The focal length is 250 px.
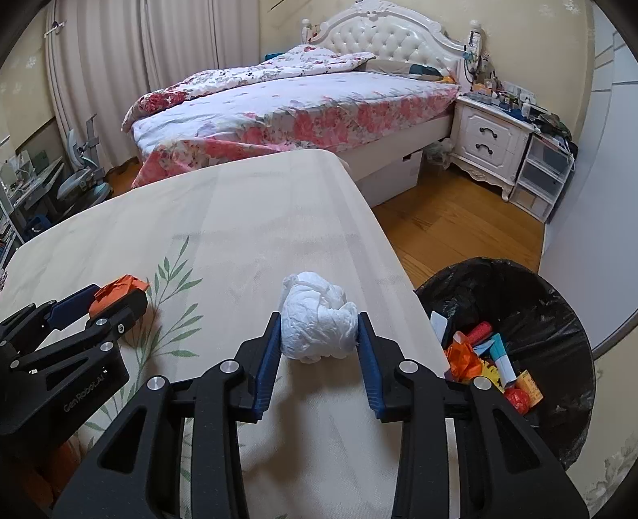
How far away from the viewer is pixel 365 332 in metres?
0.101

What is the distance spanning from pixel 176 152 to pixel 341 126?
0.536 meters

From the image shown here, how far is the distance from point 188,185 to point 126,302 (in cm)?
19.8

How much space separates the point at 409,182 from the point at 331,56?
4.896 feet

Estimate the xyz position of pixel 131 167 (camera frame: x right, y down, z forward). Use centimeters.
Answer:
(-204.9, -99.9, 201.4)

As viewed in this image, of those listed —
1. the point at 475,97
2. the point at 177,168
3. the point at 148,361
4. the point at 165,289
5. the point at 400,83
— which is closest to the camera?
the point at 148,361

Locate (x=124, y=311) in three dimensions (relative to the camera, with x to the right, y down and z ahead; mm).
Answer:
(-114, 30, 112)

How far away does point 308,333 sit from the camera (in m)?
0.103

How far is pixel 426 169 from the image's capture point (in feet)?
4.742

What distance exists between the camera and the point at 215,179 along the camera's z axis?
0.271 m

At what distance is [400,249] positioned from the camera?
104.9 cm

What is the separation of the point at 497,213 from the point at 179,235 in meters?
1.588

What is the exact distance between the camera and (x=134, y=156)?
2018 millimetres

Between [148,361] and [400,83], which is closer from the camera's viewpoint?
[148,361]

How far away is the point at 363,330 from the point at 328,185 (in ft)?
0.574

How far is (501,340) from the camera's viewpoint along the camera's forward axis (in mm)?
255

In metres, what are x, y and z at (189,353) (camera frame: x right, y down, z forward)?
(-0.080, 0.058, 0.131)

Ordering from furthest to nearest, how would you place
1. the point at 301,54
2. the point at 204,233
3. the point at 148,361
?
the point at 301,54
the point at 204,233
the point at 148,361

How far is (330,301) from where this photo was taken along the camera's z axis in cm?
11.4

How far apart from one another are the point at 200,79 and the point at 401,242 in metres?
1.737

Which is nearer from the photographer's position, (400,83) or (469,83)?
(400,83)

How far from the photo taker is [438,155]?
1.294m

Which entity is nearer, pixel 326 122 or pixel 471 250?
pixel 326 122
